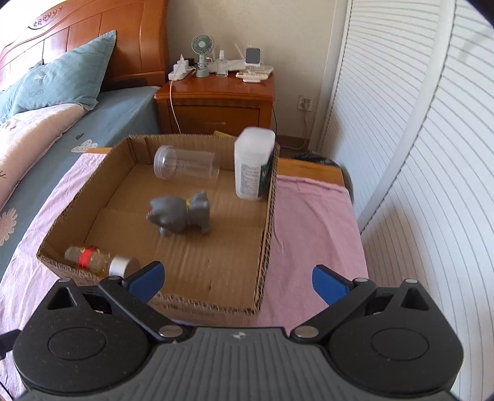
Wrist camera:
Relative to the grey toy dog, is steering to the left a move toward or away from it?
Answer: Toward.
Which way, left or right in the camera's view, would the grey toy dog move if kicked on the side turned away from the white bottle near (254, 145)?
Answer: Right.
